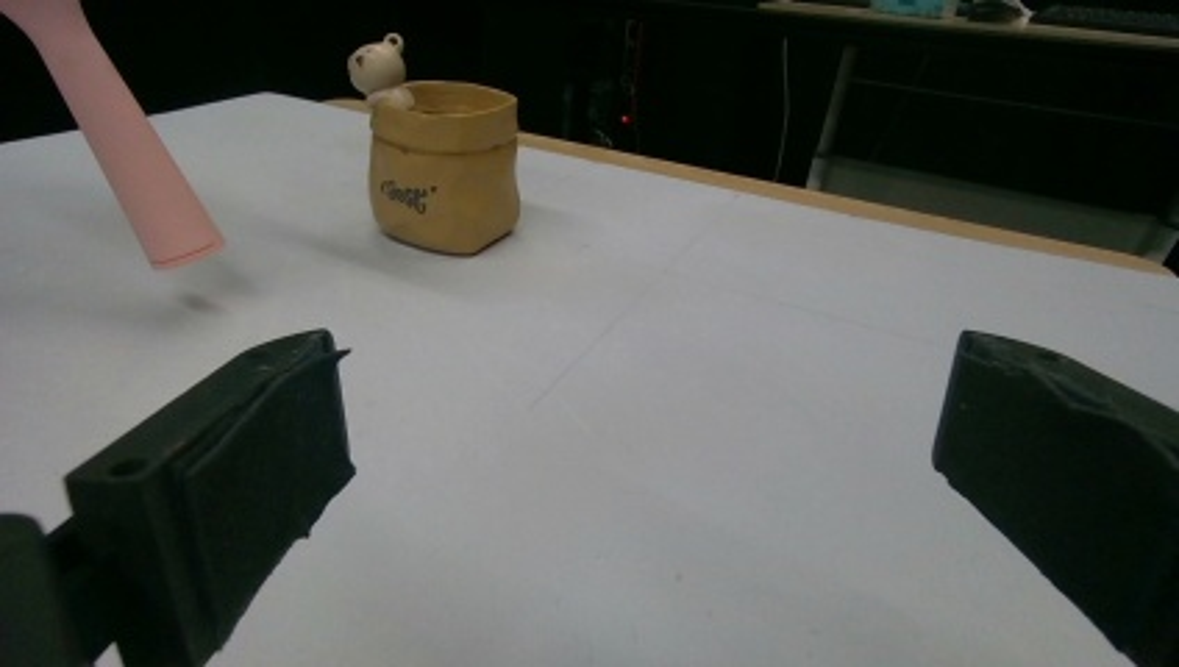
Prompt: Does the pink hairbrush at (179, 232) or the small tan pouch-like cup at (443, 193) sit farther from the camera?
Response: the small tan pouch-like cup

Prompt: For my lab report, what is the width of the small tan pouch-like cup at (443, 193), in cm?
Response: around 8 cm

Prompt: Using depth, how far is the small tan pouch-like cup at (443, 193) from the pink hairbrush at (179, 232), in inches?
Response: around 5 in

